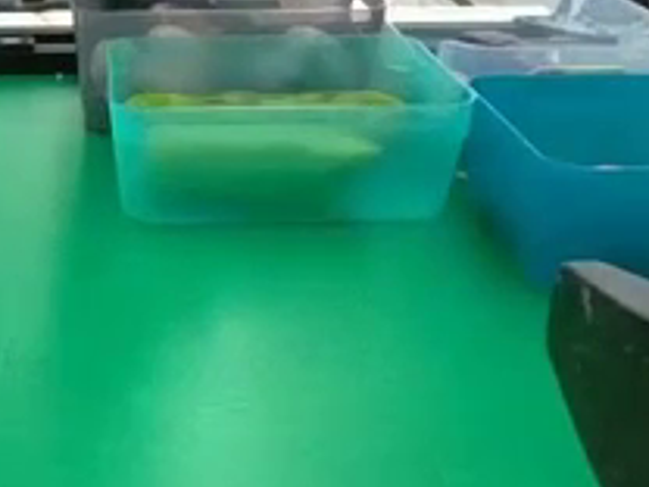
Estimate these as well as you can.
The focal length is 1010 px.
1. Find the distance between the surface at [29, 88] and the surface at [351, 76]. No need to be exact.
around 24cm
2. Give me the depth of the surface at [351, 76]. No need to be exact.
around 67cm
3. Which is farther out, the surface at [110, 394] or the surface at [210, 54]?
the surface at [210, 54]
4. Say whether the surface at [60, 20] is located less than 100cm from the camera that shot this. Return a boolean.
true
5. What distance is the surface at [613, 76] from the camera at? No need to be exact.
around 64cm
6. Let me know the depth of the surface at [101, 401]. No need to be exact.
around 40cm
